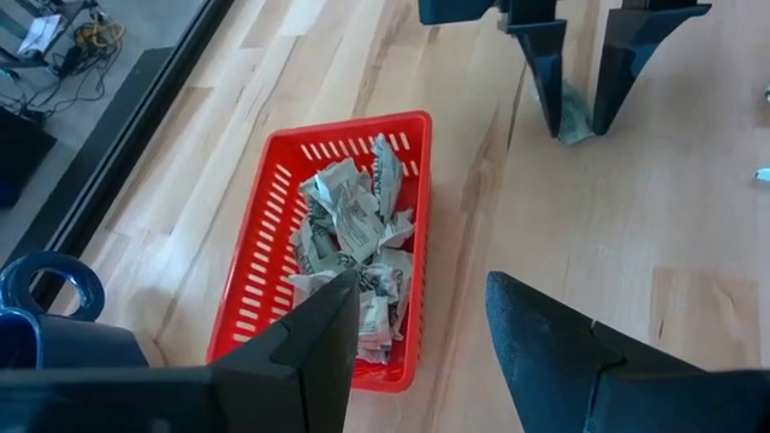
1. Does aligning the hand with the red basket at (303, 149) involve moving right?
No.
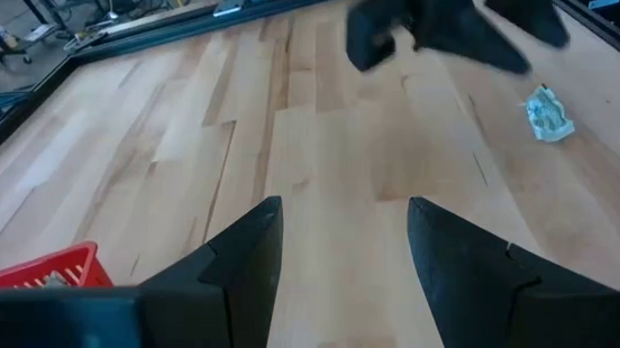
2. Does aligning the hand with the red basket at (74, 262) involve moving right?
No.
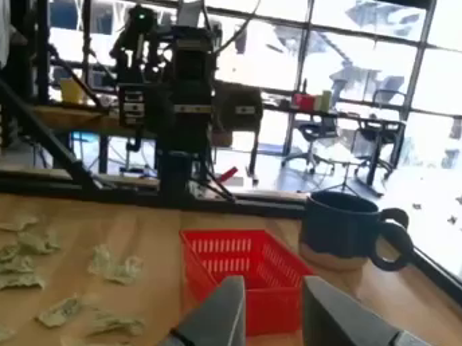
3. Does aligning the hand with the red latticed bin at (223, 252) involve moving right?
No.
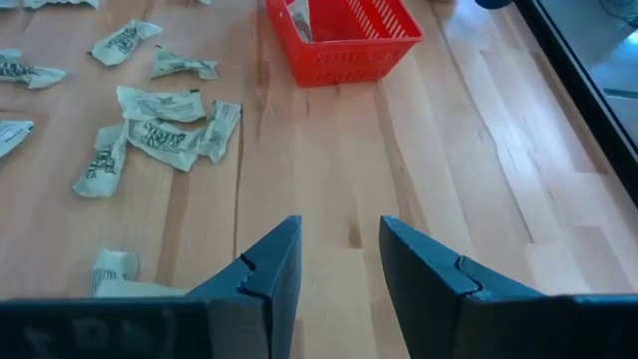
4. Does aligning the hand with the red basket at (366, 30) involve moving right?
Yes.
